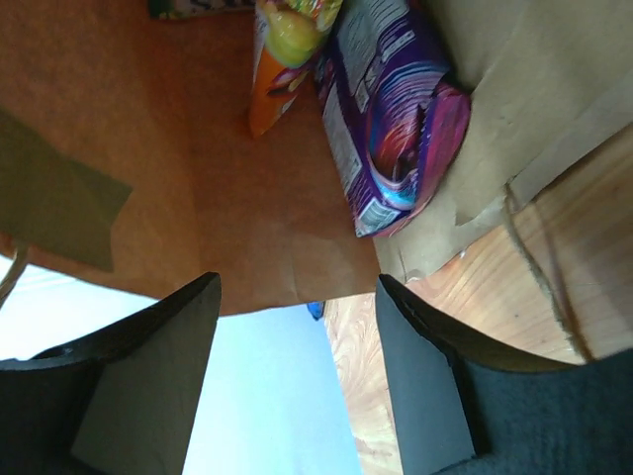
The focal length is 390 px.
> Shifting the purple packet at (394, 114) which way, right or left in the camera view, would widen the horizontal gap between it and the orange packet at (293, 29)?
right
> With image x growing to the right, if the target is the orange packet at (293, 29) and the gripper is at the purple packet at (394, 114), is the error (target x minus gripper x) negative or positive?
negative
